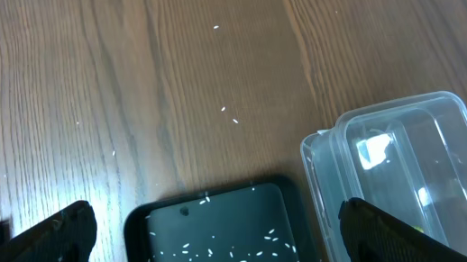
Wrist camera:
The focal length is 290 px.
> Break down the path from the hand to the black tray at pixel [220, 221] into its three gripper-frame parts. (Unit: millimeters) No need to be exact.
Right: 5 mm; down: 184 mm; forward: 173 mm.
